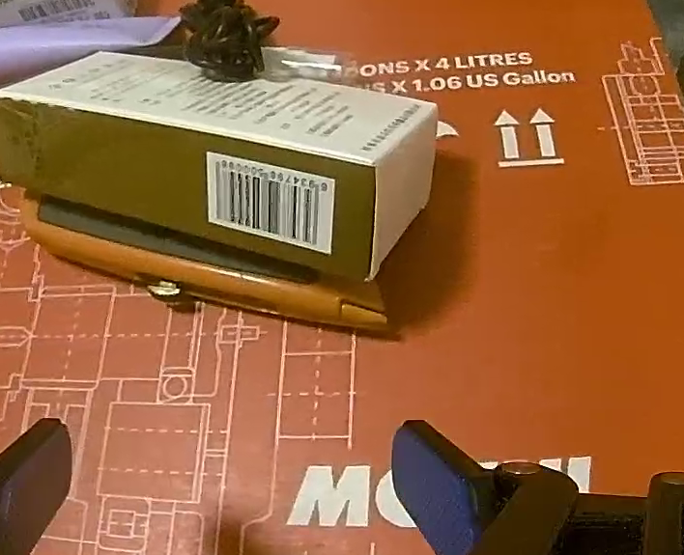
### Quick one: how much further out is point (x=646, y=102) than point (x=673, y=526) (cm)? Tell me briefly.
17.5 centimeters.

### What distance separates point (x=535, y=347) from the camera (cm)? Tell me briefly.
Close to 21.5 centimeters.

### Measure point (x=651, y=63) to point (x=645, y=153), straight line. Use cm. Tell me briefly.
About 4.6 centimeters, straight-line.

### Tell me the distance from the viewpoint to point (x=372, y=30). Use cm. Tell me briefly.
Roughly 29.1 centimeters from the viewpoint.

